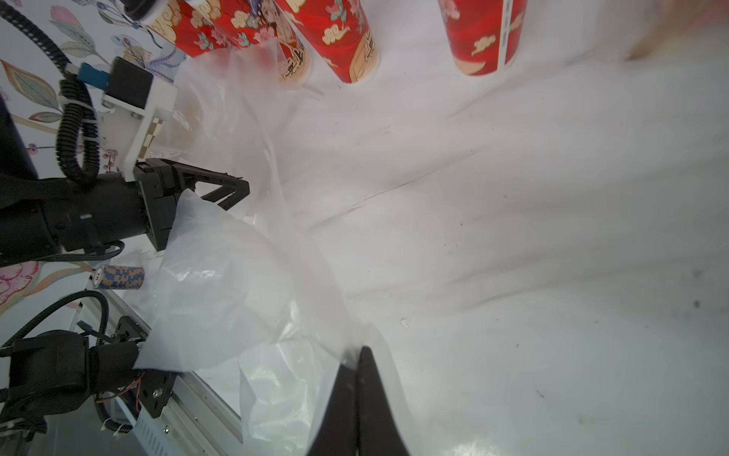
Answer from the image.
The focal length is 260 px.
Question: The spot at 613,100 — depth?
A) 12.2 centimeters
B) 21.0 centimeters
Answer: B) 21.0 centimeters

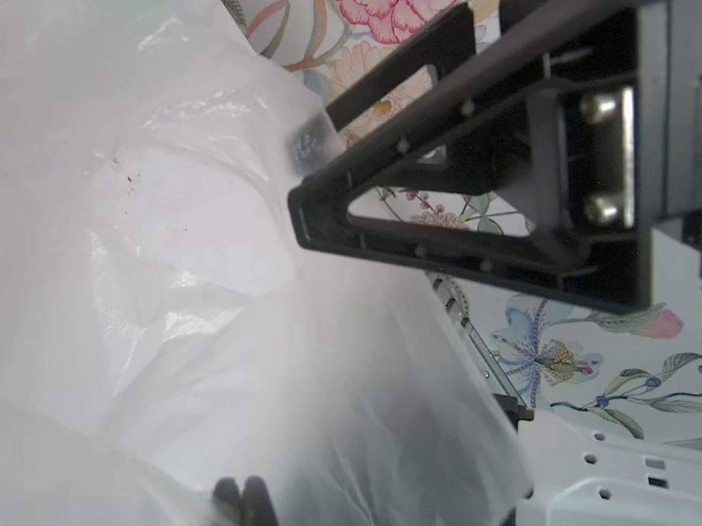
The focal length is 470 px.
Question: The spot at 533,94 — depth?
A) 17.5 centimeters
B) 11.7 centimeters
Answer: B) 11.7 centimeters

